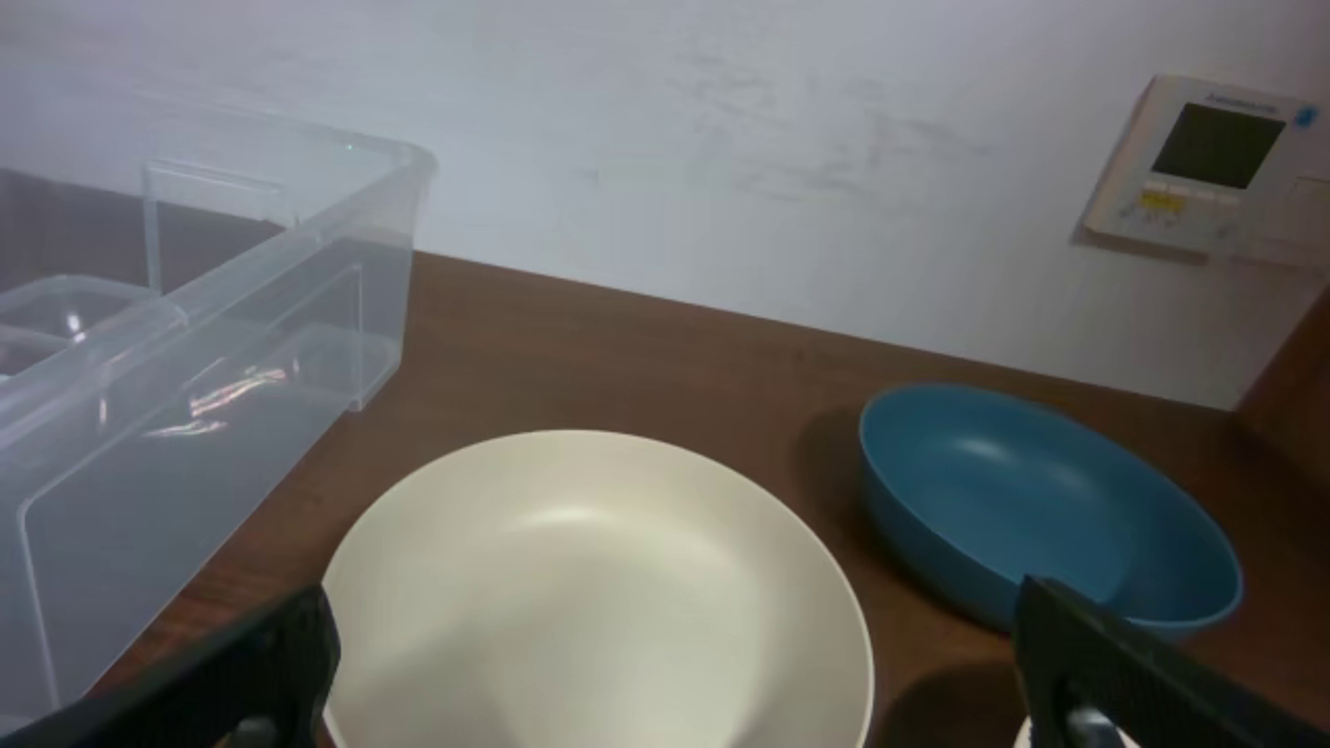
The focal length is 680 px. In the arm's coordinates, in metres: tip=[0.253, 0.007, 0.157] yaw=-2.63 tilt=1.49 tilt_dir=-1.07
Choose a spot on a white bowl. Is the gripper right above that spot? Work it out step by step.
White bowl: pixel (593, 601)
Where the gripper would land: below the image
Error right in the image ≈ -0.001 m
Error up in the image ≈ 0.151 m
Image right, in the arm's axes = (cos(yaw), sin(yaw)) = (cos(-2.63), sin(-2.63)) = (-0.872, -0.490)
Image up, in the arm's axes = (-sin(yaw), cos(yaw)) = (0.490, -0.872)
Move = error right · image right + error up · image up = -0.001 · (-0.872, -0.490) + 0.151 · (0.490, -0.872) = (0.075, -0.131) m
New position = tip + move = (0.253, 0.007) + (0.075, -0.131) = (0.328, -0.124) m
Distance to move = √(0.075² + (-0.131)²) = 0.151 m
Lined up (within 0.02 m)? 0.151 ≥ 0.02, so no
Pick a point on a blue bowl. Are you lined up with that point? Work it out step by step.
Blue bowl: pixel (1013, 497)
Where the gripper would land: below the image
Error right in the image ≈ 0.265 m
Error up in the image ≈ 0.284 m
Image right, in the arm's axes = (cos(yaw), sin(yaw)) = (cos(-2.63), sin(-2.63)) = (-0.872, -0.490)
Image up, in the arm's axes = (-sin(yaw), cos(yaw)) = (0.490, -0.872)
Move = error right · image right + error up · image up = 0.265 · (-0.872, -0.490) + 0.284 · (0.490, -0.872) = (-0.092, -0.377) m
New position = tip + move = (0.253, 0.007) + (-0.092, -0.377) = (0.161, -0.370) m
Distance to move = √((-0.092)² + (-0.377)²) = 0.388 m
Lined up (within 0.02 m)? 0.388 ≥ 0.02, so no
